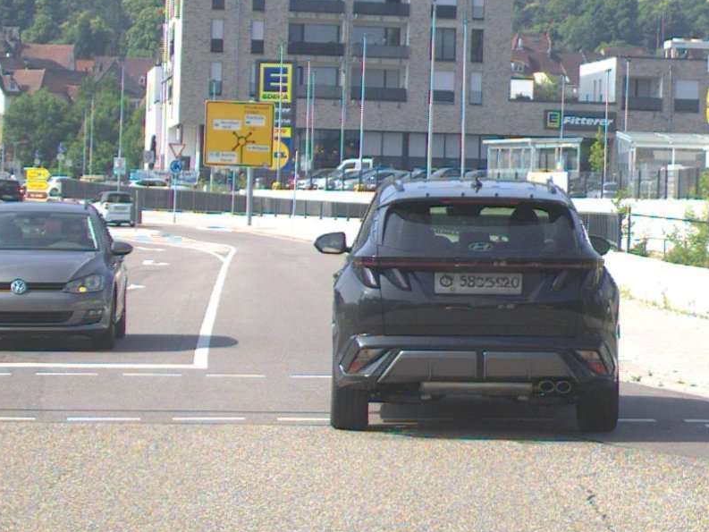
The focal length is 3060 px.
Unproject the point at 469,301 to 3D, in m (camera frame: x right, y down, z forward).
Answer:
(0.70, 0.22, 18.70)

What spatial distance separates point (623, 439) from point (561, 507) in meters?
4.29

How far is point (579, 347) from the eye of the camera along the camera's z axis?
1860 centimetres

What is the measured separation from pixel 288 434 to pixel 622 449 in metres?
2.24

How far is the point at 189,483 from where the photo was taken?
1625 centimetres

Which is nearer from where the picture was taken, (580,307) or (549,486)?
(549,486)

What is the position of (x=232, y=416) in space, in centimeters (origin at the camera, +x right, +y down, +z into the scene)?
(-84, 103, 2122)

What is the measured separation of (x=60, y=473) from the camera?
1667cm

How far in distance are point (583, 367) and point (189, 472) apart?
3.12 meters

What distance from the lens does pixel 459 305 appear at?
18764 millimetres

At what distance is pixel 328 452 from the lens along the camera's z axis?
18224mm

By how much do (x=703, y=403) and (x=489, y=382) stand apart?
4399mm

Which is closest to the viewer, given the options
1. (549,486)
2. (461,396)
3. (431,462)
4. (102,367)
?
(549,486)

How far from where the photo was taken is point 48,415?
21013mm

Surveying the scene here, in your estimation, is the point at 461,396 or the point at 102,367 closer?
the point at 461,396

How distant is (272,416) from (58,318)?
29.4ft

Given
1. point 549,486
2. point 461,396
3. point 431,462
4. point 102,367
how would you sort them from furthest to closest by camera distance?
point 102,367 > point 461,396 > point 431,462 > point 549,486

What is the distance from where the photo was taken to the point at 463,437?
19.6m

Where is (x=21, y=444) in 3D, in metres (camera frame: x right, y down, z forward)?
(-1.98, 1.06, 18.39)

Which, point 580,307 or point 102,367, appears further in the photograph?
point 102,367

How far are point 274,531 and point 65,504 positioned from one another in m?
1.54

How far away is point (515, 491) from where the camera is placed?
16049 millimetres

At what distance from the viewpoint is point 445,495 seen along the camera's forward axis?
15.7 meters
